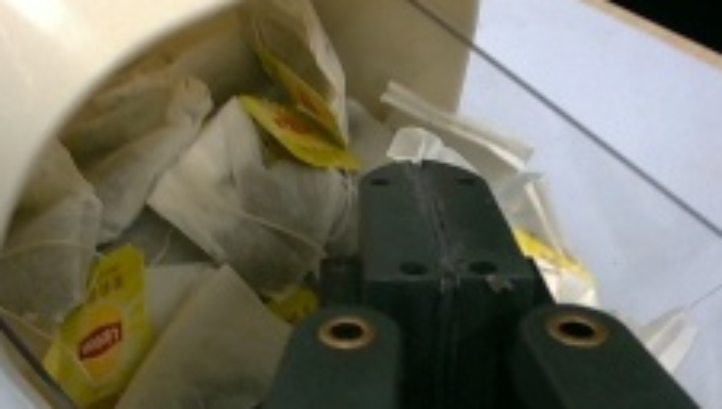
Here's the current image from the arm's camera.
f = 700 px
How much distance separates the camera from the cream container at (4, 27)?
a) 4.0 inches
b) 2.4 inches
a
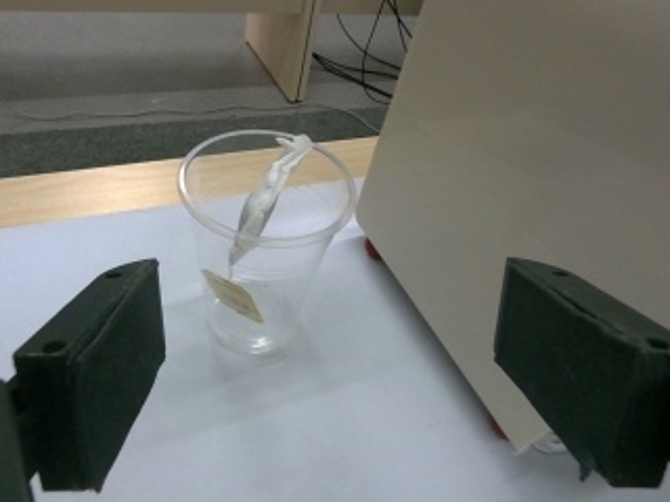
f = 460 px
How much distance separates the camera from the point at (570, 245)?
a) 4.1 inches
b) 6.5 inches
b
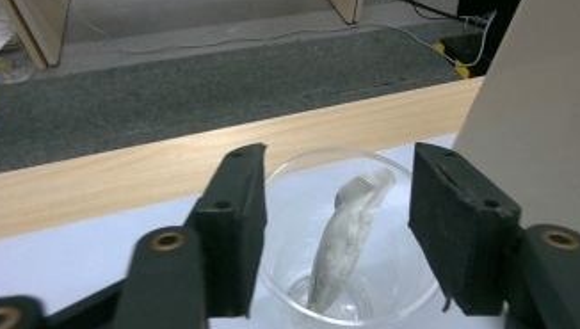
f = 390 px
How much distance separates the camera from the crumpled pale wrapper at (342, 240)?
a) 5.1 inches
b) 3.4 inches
a
